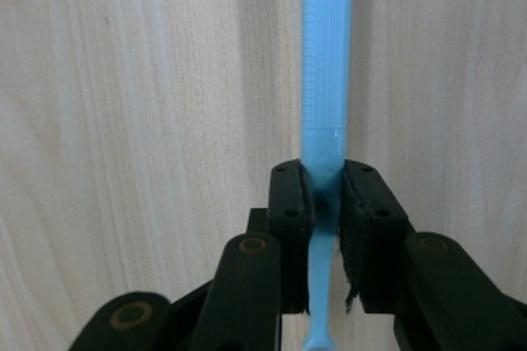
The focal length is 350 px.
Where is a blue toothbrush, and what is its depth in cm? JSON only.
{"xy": [326, 91], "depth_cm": 8.0}
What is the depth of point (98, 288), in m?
0.16
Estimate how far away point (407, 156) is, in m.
0.14
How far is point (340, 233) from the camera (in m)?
0.09
